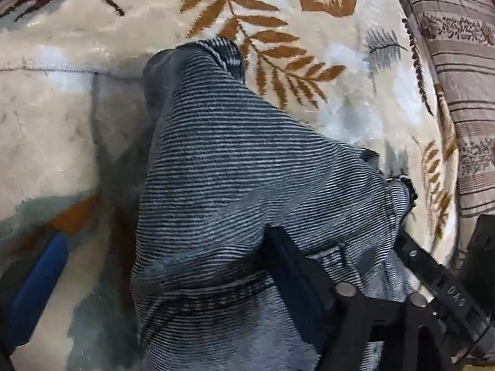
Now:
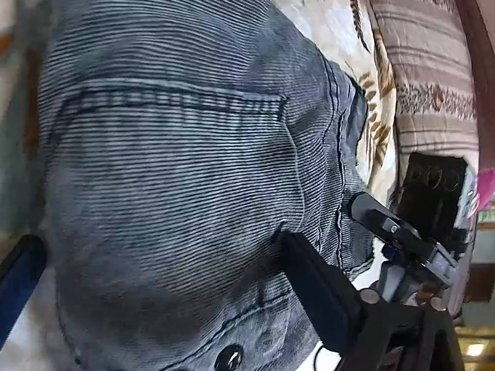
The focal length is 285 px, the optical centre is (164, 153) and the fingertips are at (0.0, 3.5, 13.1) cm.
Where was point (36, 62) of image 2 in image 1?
[126, 229]
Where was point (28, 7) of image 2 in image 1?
[111, 160]
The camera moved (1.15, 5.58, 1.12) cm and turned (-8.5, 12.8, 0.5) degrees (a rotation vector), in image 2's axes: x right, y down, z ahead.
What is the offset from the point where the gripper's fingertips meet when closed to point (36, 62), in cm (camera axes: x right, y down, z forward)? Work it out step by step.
Match in image 1: (126, 229)
Lens distortion: too large to triangulate
Depth by eye ≈ 11.4 cm
Right of the camera ≈ -5.7 cm
Down from the camera ≈ -4.1 cm
From the fingertips = (right, down, depth) - fingertips = (-5.7, -4.1, 11.4) - (0.0, 3.5, 13.1) = (-5.7, -7.6, -1.7) cm
Is that point where the fingertips would close? no
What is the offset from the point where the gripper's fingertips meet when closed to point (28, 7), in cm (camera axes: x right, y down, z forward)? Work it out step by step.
Match in image 1: (111, 160)
Lens distortion: too large to triangulate
Depth by eye ≈ 11.3 cm
Right of the camera ≈ -6.6 cm
Down from the camera ≈ -7.1 cm
From the fingertips = (right, down, depth) - fingertips = (-6.6, -7.1, 11.3) - (0.0, 3.5, 13.1) = (-6.6, -10.6, -1.8) cm
Is that point where the fingertips would close? no
